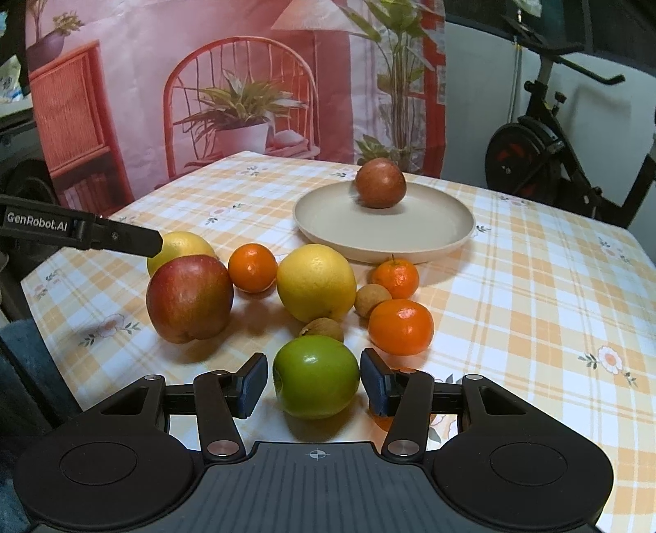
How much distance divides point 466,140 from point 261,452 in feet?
5.409

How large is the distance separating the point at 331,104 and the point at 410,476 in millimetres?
898

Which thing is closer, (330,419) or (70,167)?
(330,419)

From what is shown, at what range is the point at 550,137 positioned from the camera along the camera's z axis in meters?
0.828

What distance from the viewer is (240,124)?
69.3 cm

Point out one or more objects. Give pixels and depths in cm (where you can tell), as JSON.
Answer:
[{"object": "beige plate", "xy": [431, 238], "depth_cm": 30.3}, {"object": "yellow citrus", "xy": [316, 282], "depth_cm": 19.6}, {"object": "red apple", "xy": [190, 297], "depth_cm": 18.8}, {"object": "orange mandarin", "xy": [401, 326], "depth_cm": 18.2}, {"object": "checked tablecloth", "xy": [533, 308], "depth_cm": 21.3}, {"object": "small brown fruit", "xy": [324, 328]}]

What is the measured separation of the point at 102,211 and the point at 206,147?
0.324m

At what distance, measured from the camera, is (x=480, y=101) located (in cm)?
115.8

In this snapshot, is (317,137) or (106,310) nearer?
(106,310)

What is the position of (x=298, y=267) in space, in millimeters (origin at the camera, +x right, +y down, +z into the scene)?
(-10, -13, 203)

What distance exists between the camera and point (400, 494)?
0.044 metres

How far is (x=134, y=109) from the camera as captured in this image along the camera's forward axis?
55.0 centimetres

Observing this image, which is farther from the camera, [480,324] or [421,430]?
[480,324]

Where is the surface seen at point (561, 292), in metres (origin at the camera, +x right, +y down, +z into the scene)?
(0.238, 0.006, 0.223)

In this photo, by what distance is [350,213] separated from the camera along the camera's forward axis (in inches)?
14.06

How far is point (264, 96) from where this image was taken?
0.673 meters

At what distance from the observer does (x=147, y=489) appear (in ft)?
0.132

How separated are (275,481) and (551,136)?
4.512ft
